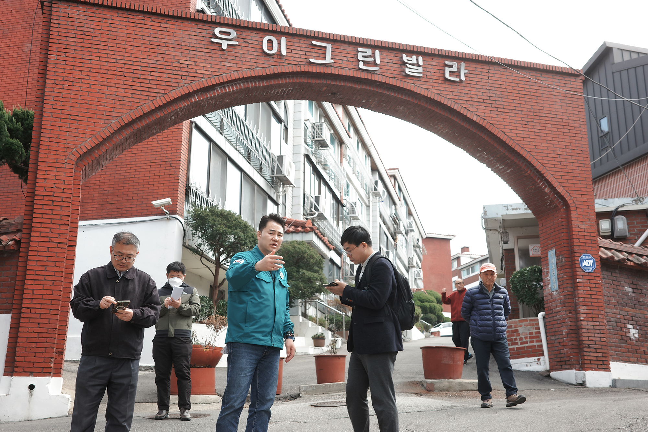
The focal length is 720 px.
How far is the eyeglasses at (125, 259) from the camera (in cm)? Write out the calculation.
Edges: (113, 255), (135, 259)
Actual size: about 14.4 cm
Size in pixels = sqrt((135 - 113)^2 + (259 - 255)^2) = 22 px
Depth = focal length * actual size / size in pixels = 720 * 14.4 / 22 = 471.3 cm
